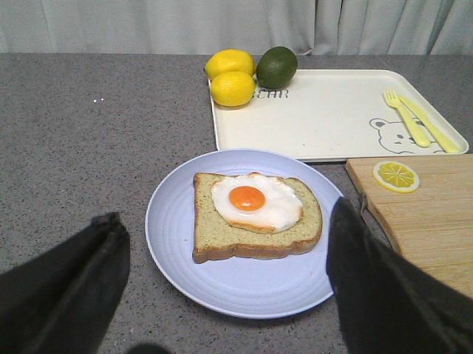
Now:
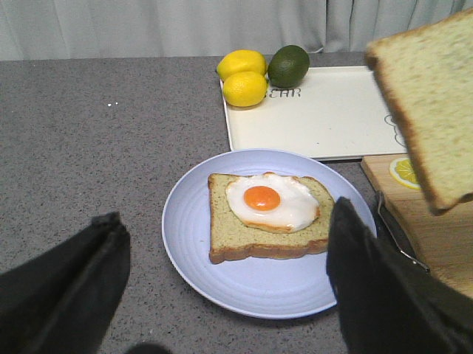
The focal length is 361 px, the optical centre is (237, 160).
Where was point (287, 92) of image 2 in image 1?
[274, 93]
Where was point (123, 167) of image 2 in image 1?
[108, 164]
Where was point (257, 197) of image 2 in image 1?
[242, 197]
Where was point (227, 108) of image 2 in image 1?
[214, 107]
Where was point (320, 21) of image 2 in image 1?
[309, 23]
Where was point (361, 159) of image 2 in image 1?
[346, 162]
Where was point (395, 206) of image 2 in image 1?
[378, 209]
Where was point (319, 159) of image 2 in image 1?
[305, 161]
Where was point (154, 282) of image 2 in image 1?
[136, 281]
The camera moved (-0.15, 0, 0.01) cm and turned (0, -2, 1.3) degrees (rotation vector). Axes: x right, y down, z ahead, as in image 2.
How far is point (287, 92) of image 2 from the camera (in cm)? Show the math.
In image 1: (274, 93)
Lens distortion: small
With the camera's turn undone = (274, 93) rotated by (0, 2, -1.3) degrees = (285, 92)
Shift in x = 285 - 287 = -2 px, too small to triangulate
Depth by eye ≈ 64.5 cm
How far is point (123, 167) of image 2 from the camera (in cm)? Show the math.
In image 1: (108, 164)
Lens distortion: small
With the camera's turn undone = (108, 164) rotated by (0, 2, -1.3) degrees = (122, 167)
Shift in x = 122 - 123 = -1 px, too small to triangulate
Depth by eye ≈ 48.8 cm
